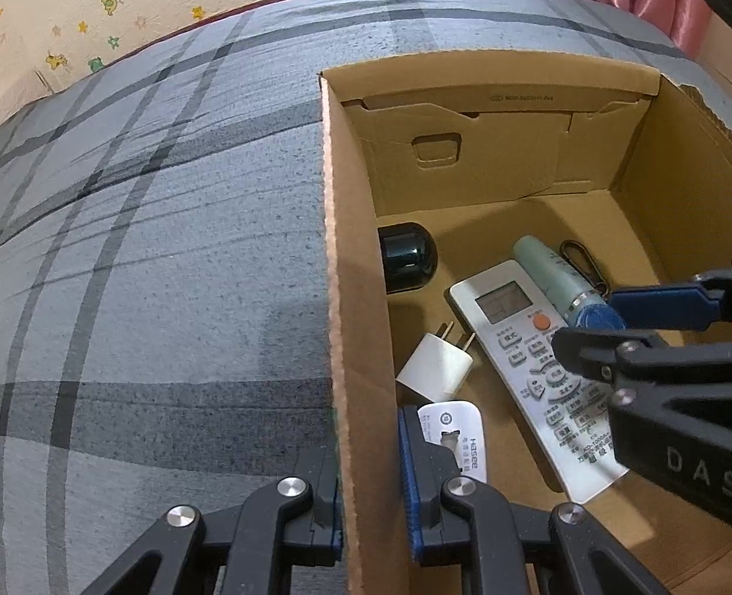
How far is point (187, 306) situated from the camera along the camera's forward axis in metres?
0.230

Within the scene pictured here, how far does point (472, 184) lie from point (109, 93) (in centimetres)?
75.0

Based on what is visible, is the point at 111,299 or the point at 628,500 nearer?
the point at 628,500

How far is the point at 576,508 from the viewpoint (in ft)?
0.204

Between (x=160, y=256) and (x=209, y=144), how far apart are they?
0.150m

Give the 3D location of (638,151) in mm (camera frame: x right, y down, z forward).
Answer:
(198, -112, 194)

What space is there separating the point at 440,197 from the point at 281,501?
8.37 inches

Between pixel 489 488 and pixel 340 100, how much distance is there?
7.21 inches

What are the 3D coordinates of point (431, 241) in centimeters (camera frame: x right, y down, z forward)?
(3.7, -3.2, 20.2)

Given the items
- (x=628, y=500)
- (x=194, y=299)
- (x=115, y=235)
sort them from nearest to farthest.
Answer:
1. (x=628, y=500)
2. (x=194, y=299)
3. (x=115, y=235)

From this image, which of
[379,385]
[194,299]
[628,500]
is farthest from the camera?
[194,299]

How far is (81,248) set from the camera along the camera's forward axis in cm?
28.8

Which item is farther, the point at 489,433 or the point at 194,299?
the point at 194,299

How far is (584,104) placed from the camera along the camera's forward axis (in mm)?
170

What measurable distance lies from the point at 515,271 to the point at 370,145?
111 mm

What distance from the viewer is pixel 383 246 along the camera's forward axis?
19.7cm

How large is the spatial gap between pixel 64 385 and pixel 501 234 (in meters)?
0.349

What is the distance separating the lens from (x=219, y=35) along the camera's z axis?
20.56 inches

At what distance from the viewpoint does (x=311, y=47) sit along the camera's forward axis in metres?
0.426

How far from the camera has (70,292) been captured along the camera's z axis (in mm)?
259

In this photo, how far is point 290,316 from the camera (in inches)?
8.50

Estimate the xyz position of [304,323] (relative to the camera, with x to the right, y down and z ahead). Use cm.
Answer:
(-3.6, 1.5, 21.2)

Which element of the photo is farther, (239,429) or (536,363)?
(239,429)
